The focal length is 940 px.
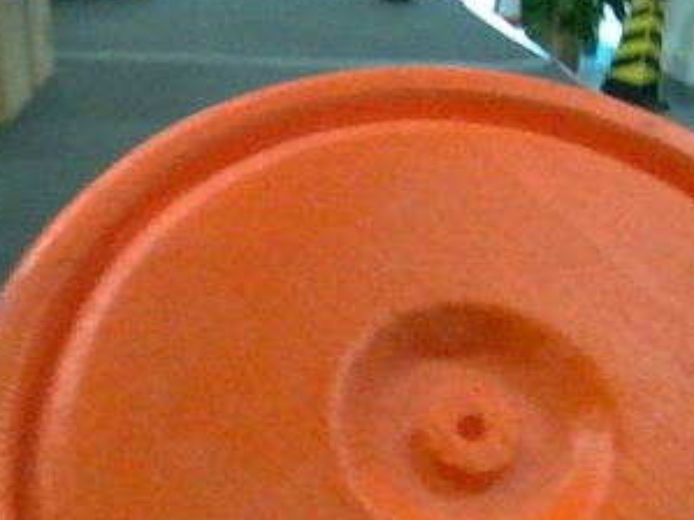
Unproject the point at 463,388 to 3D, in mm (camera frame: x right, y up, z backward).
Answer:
(9, -10, -74)

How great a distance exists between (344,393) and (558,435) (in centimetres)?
1.7

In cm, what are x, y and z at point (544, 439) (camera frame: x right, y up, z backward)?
(1.5, -1.4, -7.3)

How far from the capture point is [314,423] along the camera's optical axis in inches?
2.79

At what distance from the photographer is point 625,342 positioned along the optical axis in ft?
0.25

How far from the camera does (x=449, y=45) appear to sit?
5.312 ft

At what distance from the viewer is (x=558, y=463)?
72 millimetres

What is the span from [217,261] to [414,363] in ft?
0.06

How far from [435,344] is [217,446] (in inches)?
0.76

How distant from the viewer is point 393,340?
75 millimetres

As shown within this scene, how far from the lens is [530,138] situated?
0.261 ft

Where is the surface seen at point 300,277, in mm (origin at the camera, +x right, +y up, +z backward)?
(-4, -1, -75)

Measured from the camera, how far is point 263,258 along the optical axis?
2.97 inches

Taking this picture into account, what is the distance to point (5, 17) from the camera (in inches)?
41.28

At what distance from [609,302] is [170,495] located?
1.48 inches

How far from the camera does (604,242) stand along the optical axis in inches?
3.05
